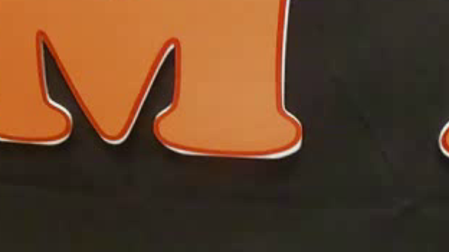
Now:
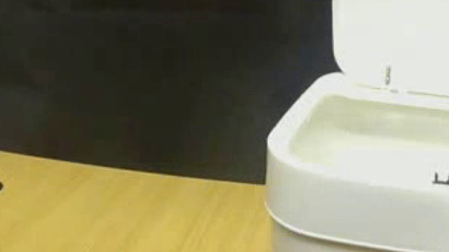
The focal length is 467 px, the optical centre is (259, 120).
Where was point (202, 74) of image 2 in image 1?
[48, 242]
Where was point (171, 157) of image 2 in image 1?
out of view
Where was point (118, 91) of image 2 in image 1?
out of view
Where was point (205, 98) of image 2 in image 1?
out of view
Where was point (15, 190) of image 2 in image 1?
out of view
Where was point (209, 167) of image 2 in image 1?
out of view
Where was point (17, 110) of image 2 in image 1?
out of view
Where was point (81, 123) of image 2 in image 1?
out of view
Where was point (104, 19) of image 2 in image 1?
out of view
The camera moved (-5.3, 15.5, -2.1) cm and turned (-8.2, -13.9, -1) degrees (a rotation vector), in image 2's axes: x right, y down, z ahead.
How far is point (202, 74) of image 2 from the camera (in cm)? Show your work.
Same point in image 1: (48, 242)
Lens distortion: too large to triangulate
Depth by eye ≈ 60.1 cm
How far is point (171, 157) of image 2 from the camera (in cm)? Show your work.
Same point in image 1: out of view, so can't triangulate
Depth by eye ≈ 69.7 cm
